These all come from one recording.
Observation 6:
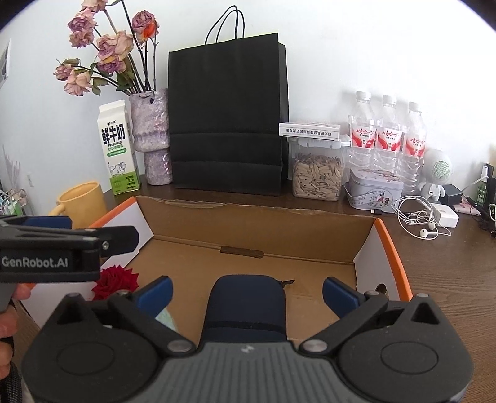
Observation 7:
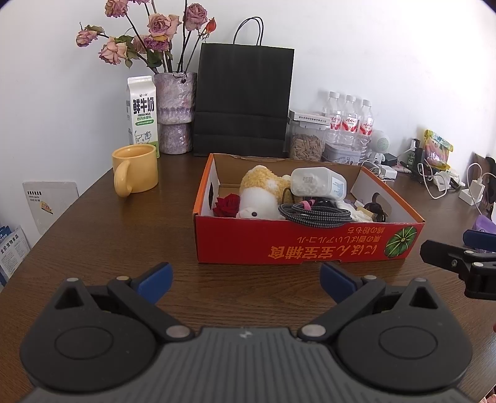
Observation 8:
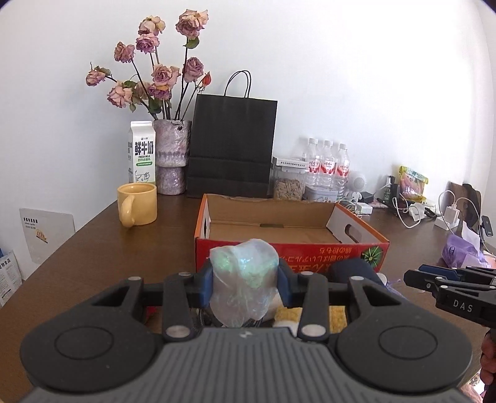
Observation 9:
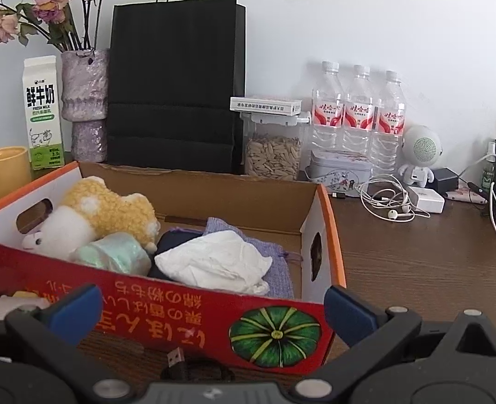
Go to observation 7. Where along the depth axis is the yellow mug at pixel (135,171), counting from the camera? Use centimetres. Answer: About 40.2 centimetres.
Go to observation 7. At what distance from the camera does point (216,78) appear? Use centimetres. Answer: About 54.9 centimetres.
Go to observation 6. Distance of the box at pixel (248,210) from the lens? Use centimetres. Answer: About 27.1 centimetres.
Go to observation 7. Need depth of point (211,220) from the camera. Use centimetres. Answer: About 24.5 centimetres.
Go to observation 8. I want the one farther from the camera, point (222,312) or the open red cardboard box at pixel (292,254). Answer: The open red cardboard box at pixel (292,254).
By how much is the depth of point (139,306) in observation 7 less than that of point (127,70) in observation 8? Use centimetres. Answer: 59.7 centimetres.
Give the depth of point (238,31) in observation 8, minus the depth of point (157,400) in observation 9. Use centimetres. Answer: 60.8 centimetres.
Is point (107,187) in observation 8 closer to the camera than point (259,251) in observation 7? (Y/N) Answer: N.
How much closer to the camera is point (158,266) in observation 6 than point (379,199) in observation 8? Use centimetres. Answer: 60.4 centimetres.
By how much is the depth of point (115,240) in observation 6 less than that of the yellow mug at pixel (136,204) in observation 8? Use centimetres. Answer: 33.5 centimetres.
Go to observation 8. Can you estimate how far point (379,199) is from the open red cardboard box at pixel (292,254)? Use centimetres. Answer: About 76.9 centimetres.
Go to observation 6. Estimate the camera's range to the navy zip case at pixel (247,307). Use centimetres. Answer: About 18.7 centimetres.
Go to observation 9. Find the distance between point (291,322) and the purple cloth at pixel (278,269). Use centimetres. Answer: About 13.7 centimetres.
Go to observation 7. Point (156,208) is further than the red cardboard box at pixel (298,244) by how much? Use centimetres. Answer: About 11.8 centimetres.
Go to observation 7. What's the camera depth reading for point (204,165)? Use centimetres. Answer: About 58.3 centimetres.
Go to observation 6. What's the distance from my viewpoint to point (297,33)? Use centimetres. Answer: About 37.6 centimetres.
